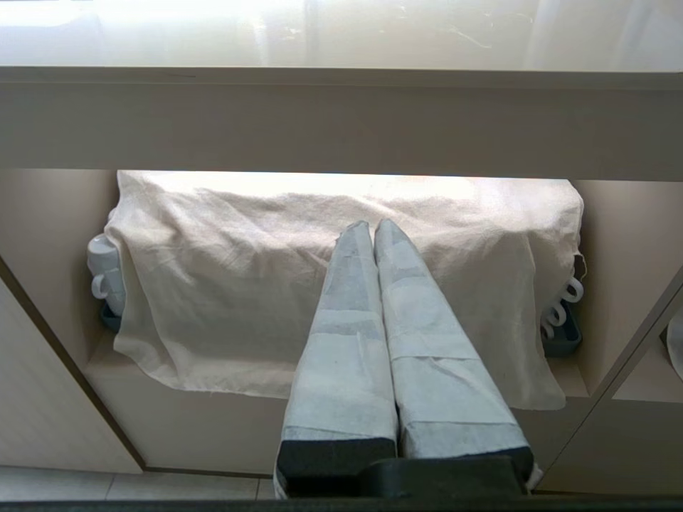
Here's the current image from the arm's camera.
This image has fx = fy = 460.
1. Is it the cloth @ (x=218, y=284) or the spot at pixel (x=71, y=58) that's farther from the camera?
The cloth @ (x=218, y=284).
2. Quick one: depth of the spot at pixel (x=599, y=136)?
16.3 inches.
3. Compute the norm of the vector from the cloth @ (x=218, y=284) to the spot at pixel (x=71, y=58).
15.5 inches.
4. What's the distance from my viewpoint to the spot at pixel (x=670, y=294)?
21.9 inches.
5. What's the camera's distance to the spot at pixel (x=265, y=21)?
17.7 inches.
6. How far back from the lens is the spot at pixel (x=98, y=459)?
37.7 inches.
